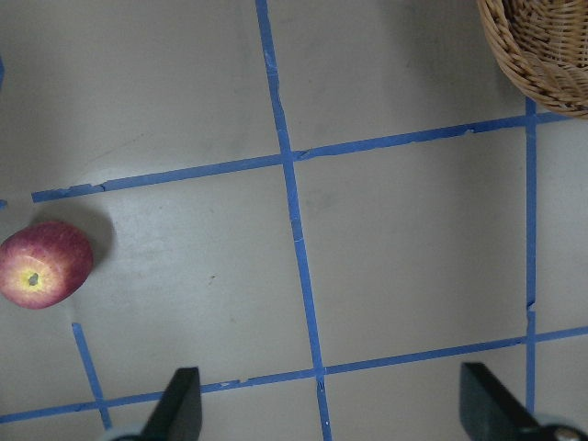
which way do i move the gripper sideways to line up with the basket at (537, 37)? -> right
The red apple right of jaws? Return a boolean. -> false
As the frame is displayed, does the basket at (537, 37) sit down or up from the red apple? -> up
